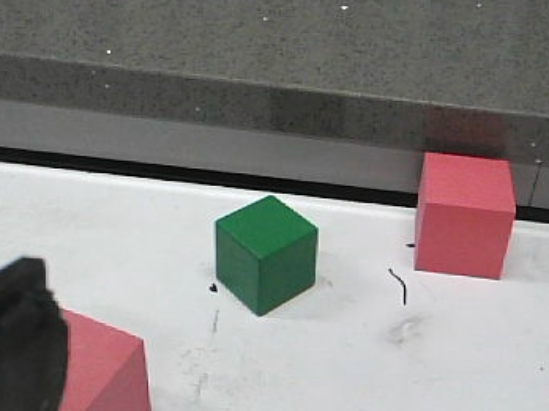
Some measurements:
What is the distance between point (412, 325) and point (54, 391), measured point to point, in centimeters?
41.2 centimeters

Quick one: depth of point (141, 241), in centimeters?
55.9 centimeters

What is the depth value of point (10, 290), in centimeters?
9.5 centimeters

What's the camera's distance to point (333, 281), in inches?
20.8 inches

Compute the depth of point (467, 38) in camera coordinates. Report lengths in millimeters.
618 millimeters

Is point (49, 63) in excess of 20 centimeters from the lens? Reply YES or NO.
YES

